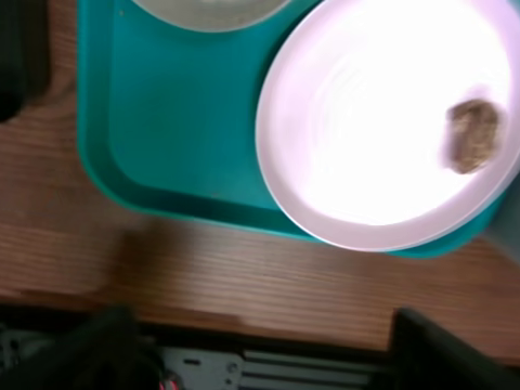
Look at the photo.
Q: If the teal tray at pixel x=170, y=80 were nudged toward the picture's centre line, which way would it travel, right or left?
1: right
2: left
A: 1
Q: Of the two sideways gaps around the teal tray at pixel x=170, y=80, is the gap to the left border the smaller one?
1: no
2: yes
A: 2
